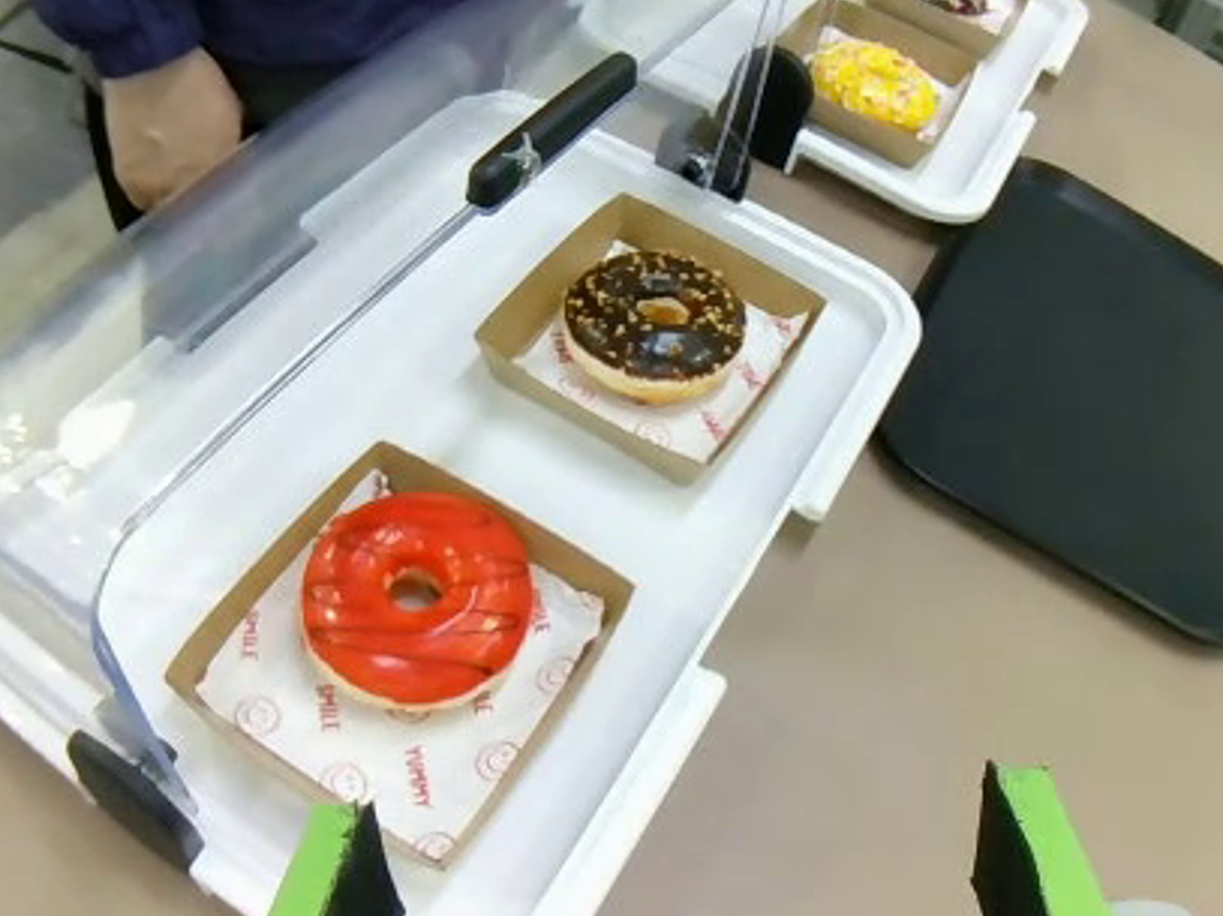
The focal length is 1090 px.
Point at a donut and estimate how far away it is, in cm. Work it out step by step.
Pixel: (419, 587)
Edges: (301, 603), (533, 603)
Apparent span = 533 − 301 = 232 px
Real span ≈ 9.1 cm
Depth = focal length × real span / apparent span = 1090 × 9.1 / 232 = 42.8 cm
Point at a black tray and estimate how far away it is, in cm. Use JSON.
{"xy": [1098, 391], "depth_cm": 61.8}
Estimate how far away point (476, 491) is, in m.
0.457
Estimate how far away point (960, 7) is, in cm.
81.8
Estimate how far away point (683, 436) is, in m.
0.523
